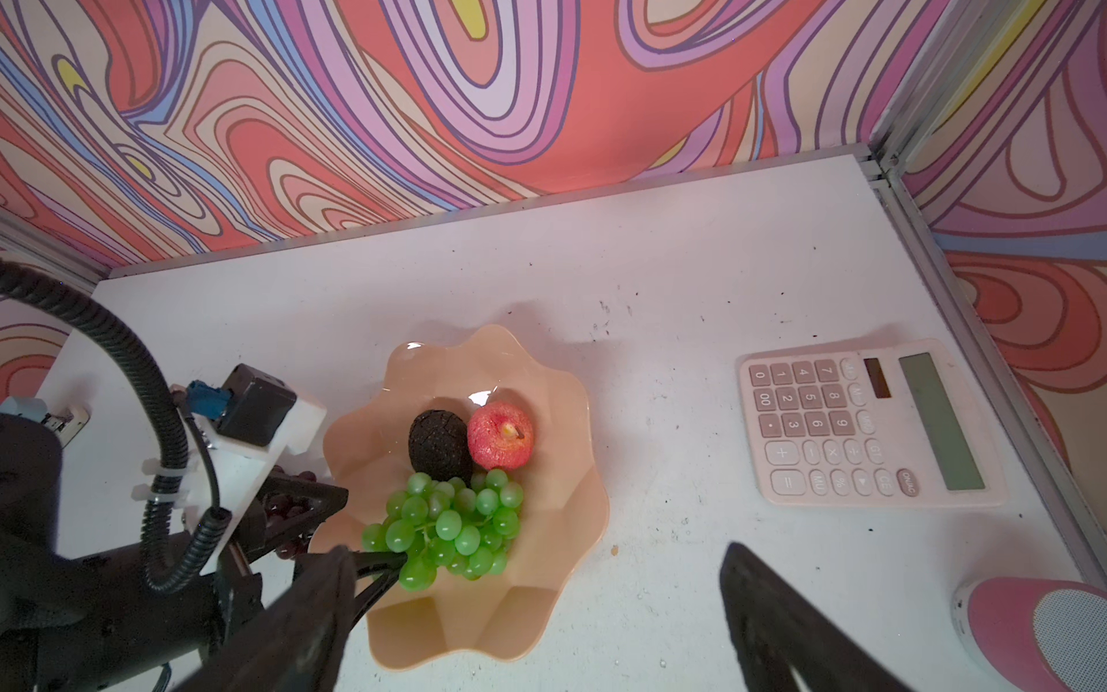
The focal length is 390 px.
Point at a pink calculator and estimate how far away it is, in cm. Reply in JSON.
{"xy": [866, 431], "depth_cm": 32.4}
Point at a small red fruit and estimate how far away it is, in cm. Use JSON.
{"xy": [501, 433], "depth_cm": 34.2}
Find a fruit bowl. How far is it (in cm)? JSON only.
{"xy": [490, 616], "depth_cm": 30.1}
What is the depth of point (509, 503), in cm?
31.7
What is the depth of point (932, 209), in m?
0.438
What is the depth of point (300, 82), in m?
0.434
